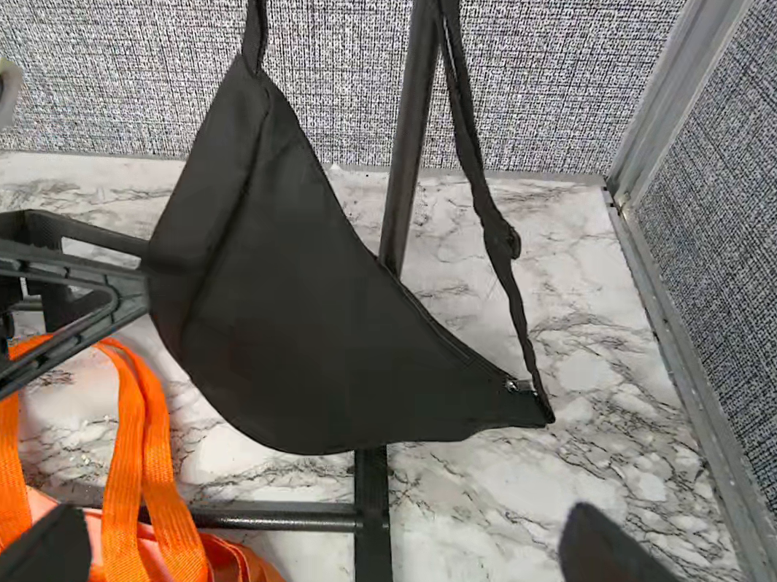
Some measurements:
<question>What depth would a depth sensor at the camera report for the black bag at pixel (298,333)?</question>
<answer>269 mm</answer>
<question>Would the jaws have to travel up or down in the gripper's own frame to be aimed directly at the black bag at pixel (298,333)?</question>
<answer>down</answer>
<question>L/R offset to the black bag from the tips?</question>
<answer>18 mm to the left</answer>
